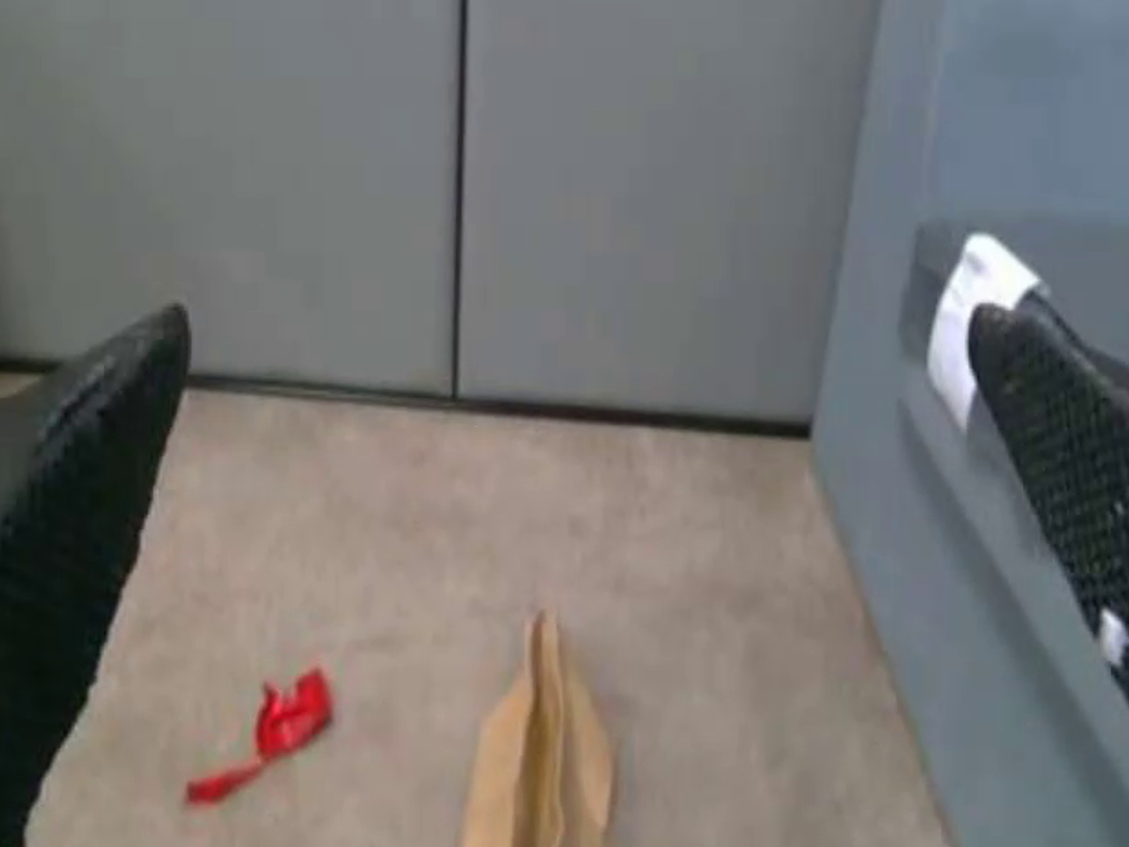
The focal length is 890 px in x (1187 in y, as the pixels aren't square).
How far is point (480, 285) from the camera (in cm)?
94.6
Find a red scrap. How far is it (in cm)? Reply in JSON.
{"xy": [267, 732], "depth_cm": 62.5}
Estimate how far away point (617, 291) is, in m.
0.935
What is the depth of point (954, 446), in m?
0.609
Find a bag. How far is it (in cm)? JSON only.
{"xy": [540, 763], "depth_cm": 60.7}
